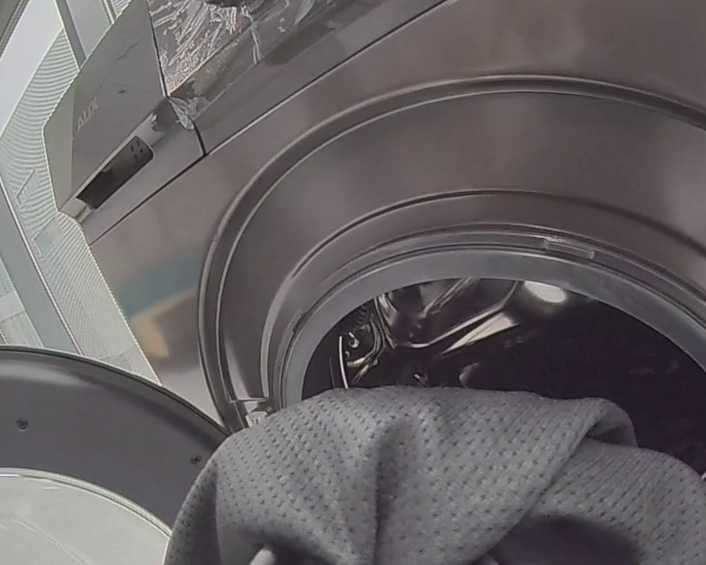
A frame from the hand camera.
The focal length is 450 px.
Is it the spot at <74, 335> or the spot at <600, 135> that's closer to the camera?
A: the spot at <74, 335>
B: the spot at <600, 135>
B
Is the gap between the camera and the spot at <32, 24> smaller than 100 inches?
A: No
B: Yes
B
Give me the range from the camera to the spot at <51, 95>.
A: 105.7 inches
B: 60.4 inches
B
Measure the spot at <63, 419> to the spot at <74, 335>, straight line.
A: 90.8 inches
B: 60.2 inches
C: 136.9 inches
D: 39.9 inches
A
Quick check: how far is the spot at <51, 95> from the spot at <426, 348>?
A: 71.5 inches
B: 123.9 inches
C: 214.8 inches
A
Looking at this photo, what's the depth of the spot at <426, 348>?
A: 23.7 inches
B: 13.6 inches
A
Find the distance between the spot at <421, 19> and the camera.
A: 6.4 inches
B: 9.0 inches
A
